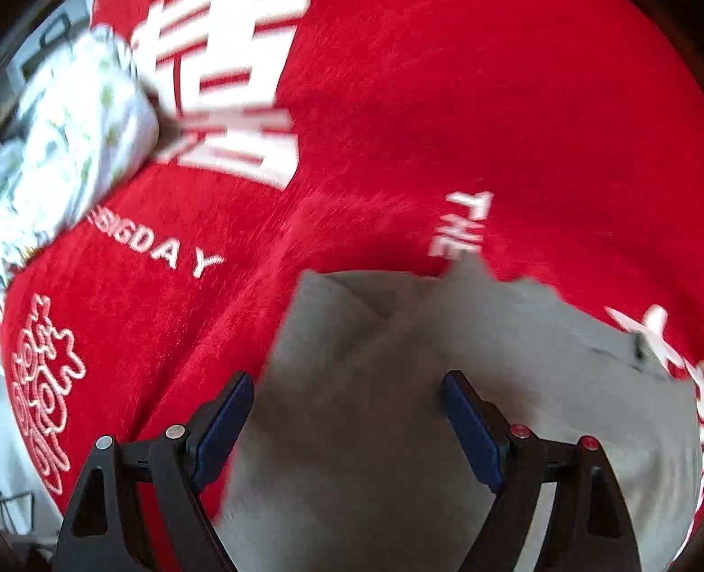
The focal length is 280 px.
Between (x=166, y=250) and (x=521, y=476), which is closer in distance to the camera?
(x=521, y=476)

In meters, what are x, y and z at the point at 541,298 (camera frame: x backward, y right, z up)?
(-0.166, 0.137, -0.007)

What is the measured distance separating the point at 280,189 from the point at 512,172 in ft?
0.73

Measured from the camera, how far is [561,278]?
19.1 cm

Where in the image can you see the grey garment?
(398, 399)

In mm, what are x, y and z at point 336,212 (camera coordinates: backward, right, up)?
(-244, -14, 66)

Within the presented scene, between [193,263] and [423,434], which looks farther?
[193,263]

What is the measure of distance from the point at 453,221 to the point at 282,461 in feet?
0.72

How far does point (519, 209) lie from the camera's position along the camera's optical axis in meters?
0.20

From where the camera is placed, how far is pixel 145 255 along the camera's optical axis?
0.20 meters

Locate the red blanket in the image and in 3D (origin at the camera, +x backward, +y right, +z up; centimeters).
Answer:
(443, 106), at (-16.0, 6.5, 12.8)

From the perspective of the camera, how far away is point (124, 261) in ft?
0.65

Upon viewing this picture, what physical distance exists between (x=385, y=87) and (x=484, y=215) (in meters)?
0.14

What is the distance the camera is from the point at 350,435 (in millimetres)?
109

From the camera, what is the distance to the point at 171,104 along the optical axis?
0.837 ft

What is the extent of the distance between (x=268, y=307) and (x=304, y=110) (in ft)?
0.59

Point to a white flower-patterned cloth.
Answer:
(60, 160)

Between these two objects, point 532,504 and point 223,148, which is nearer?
point 532,504

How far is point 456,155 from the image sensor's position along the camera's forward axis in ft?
0.62

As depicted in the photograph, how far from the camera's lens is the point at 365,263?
19.9cm
